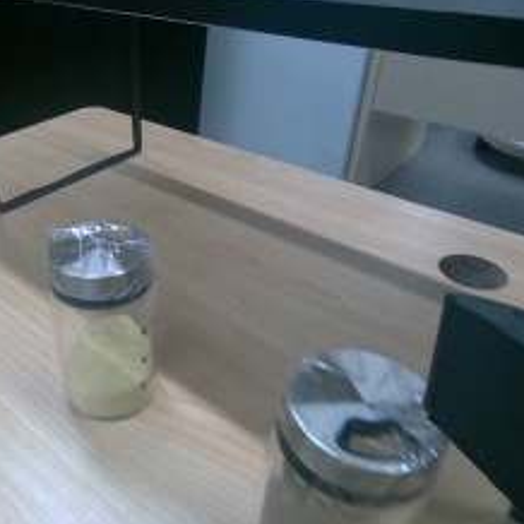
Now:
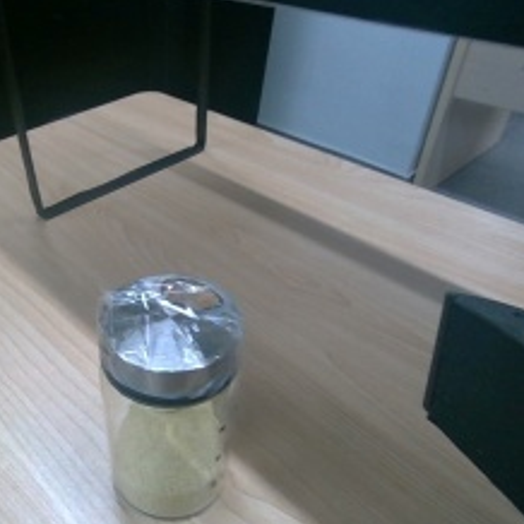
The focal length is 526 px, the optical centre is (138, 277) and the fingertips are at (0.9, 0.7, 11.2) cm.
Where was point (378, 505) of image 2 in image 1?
[276, 399]
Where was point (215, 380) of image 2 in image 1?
[133, 286]
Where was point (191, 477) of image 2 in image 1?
[125, 376]
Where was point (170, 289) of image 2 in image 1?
[99, 229]
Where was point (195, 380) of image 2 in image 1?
[117, 285]
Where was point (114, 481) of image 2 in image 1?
[67, 397]
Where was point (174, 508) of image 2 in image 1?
[114, 407]
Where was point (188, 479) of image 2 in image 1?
[122, 380]
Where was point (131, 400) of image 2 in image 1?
[71, 307]
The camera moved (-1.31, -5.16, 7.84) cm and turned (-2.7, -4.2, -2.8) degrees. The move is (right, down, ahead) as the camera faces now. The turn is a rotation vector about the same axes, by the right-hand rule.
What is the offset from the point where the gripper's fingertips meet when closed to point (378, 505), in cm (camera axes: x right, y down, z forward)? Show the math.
Match in image 1: (276, 399)
Lens distortion: small
Without the rotation = (276, 399) rotated by (2.7, 4.2, 2.8) degrees = (311, 383)
Shift in y = 383 - 505 = -122 px
Pixels from centre = 383 - 277 = 106 px
Depth = (focal length × move down - pixels from centre × move ahead) / shift = (526 × (-5.16) - 106 × 7.84) / (-122) = (-2714.16 - 831.04) / (-122) = -3545.2 / (-122) = 29.1 cm
Right of the camera ≈ 13.4 cm
Down from the camera ≈ 12.7 cm
Offset = (right, down, depth) - fingertips = (13.4, 12.7, 29.1) - (0.9, 0.7, 11.2) = (12.5, 12.0, 17.9) cm
Between the fingers? no
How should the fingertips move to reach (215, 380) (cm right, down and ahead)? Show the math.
Match in image 1: (133, 286)
Lens distortion: small
Without the rotation = (133, 286) rotated by (2.7, 4.2, 2.8) degrees = (172, 262)
Shift in y = 262 - 380 = -118 px
Pixels from centre = 262 - 277 = -15 px
Depth = (focal length × move down - pixels from centre × move ahead) / shift = (526 × (-5.16) - (-15) × 7.84) / (-118) = (-2714.16 - (-117.6)) / (-118) = -2596.56 / (-118) = 22.0 cm
Right of the camera = (x - centre x) × depth / focal length = (215 - 138) × 22.0 / 526 = 3.2 cm
Down from the camera = (y - centre y) × depth / focal length = (380 - 277) × 22.0 / 526 = 4.3 cm
Offset = (right, down, depth) - fingertips = (3.2, 4.3, 22.0) - (0.9, 0.7, 11.2) = (2.3, 3.6, 10.8) cm
Between the fingers? no
